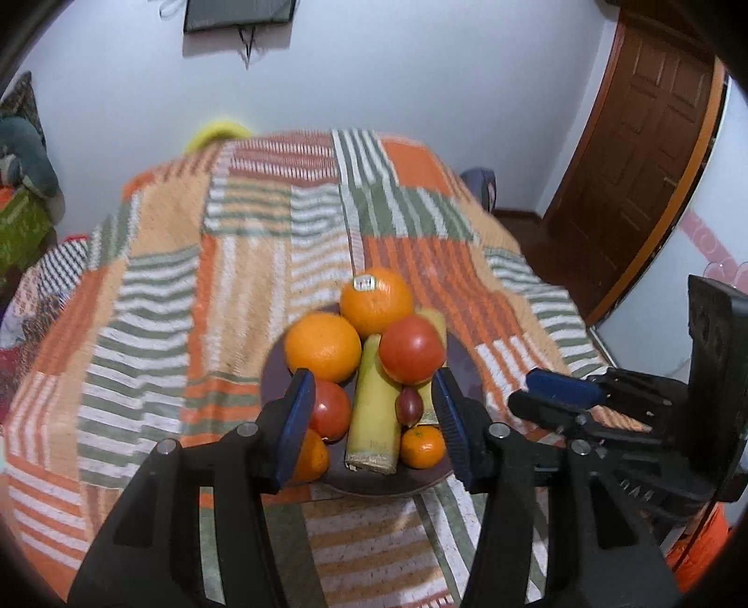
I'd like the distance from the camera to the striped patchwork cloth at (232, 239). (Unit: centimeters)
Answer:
about 32.2 centimeters
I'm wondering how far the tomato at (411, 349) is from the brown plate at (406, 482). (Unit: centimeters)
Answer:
about 10.0 centimeters
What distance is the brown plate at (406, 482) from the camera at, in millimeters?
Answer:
about 178 millimeters
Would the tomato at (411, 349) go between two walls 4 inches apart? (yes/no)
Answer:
yes
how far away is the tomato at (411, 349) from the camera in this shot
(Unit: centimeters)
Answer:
about 19.2 centimeters
